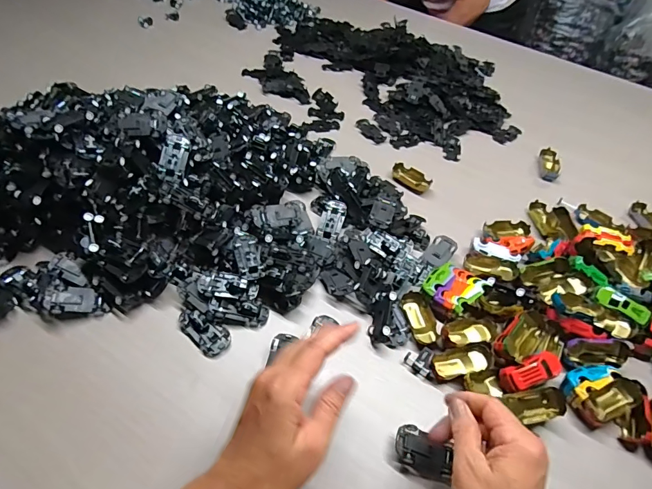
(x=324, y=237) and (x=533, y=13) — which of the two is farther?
(x=533, y=13)

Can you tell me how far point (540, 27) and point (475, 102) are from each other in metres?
1.575

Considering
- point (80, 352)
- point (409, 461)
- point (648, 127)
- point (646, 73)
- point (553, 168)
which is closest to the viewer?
point (409, 461)

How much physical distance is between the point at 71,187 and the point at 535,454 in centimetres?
51.5

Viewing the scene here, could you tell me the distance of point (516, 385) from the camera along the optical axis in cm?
41.5

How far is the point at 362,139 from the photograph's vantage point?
2.290ft

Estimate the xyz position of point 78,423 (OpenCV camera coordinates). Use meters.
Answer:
(-0.231, 0.168, 0.385)

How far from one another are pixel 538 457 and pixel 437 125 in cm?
57.3

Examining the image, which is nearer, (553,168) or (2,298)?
(2,298)

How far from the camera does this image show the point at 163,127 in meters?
0.513

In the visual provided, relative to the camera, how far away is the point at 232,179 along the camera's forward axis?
52.4 cm

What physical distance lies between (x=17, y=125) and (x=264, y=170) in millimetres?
287

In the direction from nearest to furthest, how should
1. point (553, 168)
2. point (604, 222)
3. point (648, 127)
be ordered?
1. point (604, 222)
2. point (553, 168)
3. point (648, 127)

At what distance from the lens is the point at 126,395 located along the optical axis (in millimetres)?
400

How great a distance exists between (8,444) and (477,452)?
16.12 inches

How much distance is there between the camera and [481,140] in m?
0.729

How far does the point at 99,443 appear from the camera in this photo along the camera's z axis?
37.2cm

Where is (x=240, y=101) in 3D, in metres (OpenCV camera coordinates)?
(-0.147, -0.245, 0.706)

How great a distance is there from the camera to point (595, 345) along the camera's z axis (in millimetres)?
463

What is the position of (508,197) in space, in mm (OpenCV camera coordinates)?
(279, -72, 632)

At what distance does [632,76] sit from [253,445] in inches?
88.98

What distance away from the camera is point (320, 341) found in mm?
307

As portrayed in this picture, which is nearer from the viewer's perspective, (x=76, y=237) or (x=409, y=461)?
(x=409, y=461)
